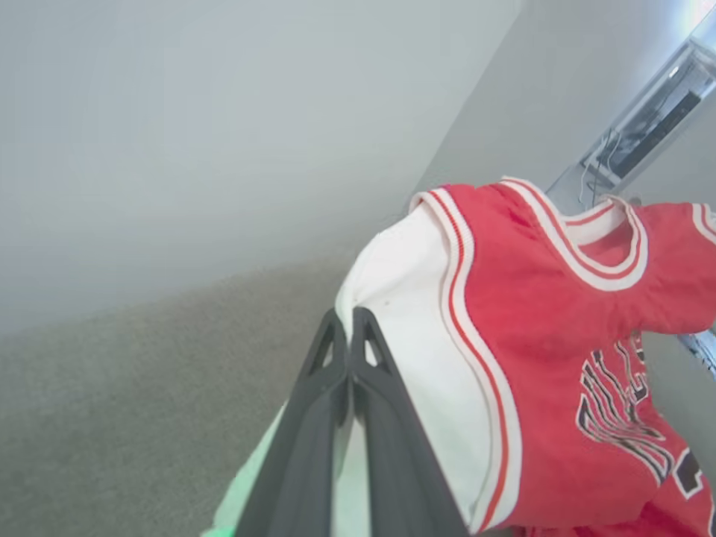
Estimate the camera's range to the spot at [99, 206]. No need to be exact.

Its depth is about 32 cm.

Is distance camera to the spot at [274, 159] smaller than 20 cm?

Nope.

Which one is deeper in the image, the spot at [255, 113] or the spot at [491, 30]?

The farther one is the spot at [491, 30].

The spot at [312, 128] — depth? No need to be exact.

Maybe 39 cm.

